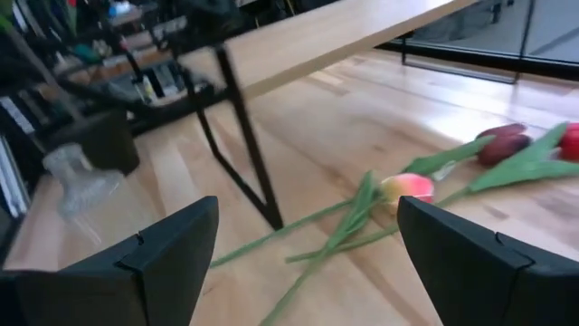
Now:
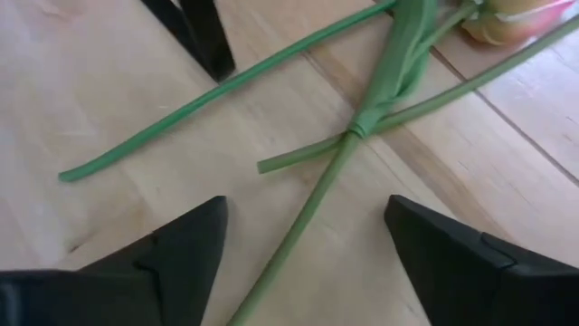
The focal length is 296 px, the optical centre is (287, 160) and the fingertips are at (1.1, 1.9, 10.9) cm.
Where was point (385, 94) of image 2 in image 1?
[342, 231]
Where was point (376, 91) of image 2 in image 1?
[340, 231]
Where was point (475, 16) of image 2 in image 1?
[384, 203]
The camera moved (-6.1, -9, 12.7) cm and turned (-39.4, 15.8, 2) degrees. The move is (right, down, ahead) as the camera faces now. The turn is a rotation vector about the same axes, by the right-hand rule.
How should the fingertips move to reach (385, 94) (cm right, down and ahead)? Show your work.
Same point in image 1: (342, 231)
Lens distortion: small
Without the rotation = (342, 231) rotated by (39.4, -15.8, -2) degrees = (256, 15)
Shift in x = 256 - 385 = -129 px
Pixels from centre = 256 - 287 = -31 px
Depth = (focal length * move right - pixels from centre * move ahead) / shift = (296 * (-6.1) - (-31) * 12.7) / (-129) = (-1805.6 - (-393.7)) / (-129) = -1411.9 / (-129) = 10.9 cm
Right of the camera = (x - centre x) * depth / focal length = (385 - 287) * 10.9 / 296 = 3.6 cm
Down from the camera = (y - centre y) * depth / focal length = (94 - 160) * 10.9 / 296 = -2.4 cm
Offset = (right, down, depth) - fingertips = (3.6, -2.4, 10.9) - (1.1, 1.9, 10.9) = (2.5, -4.3, 0.0) cm
Between the fingers? no
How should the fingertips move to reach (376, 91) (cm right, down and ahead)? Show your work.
Same point in image 1: (340, 231)
Lens distortion: small
Without the rotation = (340, 231) rotated by (39.4, -15.8, -2) degrees = (254, 15)
Shift in x = 254 - 376 = -122 px
Pixels from centre = 254 - 287 = -33 px
Depth = (focal length * move right - pixels from centre * move ahead) / shift = (296 * (-6.1) - (-33) * 12.7) / (-122) = (-1805.6 - (-419.1)) / (-122) = -1386.5 / (-122) = 11.4 cm
Right of the camera = (x - centre x) * depth / focal length = (376 - 287) * 11.4 / 296 = 3.4 cm
Down from the camera = (y - centre y) * depth / focal length = (91 - 160) * 11.4 / 296 = -2.7 cm
Offset = (right, down, depth) - fingertips = (3.4, -2.7, 11.4) - (1.1, 1.9, 10.9) = (2.3, -4.6, 0.5) cm
Between the fingers? no
